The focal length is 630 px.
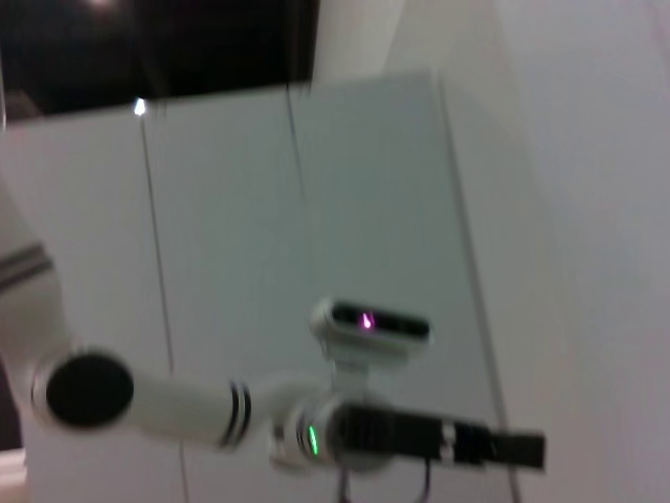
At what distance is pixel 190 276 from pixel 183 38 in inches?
101.89

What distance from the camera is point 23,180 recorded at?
155.4 centimetres

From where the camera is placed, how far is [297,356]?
1.50 metres

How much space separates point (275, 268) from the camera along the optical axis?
152.5 centimetres

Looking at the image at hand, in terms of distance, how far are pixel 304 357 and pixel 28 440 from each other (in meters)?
0.66

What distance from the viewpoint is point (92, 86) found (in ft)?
13.15

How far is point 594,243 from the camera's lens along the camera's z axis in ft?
3.04

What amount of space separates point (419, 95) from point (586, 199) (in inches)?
28.71

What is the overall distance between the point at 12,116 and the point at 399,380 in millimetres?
3353

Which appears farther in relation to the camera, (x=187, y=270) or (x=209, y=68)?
(x=209, y=68)

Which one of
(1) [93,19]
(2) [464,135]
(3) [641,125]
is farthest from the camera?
(1) [93,19]

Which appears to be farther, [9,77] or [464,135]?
[9,77]

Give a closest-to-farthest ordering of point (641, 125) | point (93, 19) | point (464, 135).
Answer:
point (641, 125) → point (464, 135) → point (93, 19)

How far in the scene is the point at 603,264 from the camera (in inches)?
35.95

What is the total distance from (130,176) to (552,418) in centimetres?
110.0

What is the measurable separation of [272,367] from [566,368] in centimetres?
68.8

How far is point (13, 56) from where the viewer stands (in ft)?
12.08

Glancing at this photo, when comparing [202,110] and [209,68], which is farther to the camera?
[209,68]

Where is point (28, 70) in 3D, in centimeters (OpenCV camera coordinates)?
(-186.5, -109.0, 381.0)

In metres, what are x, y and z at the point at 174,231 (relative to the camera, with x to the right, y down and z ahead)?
(-0.407, -0.055, 1.542)

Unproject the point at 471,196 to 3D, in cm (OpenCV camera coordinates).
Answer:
(29.1, -12.9, 142.3)

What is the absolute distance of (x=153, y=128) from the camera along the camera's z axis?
5.167 ft

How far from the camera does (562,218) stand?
100.9cm
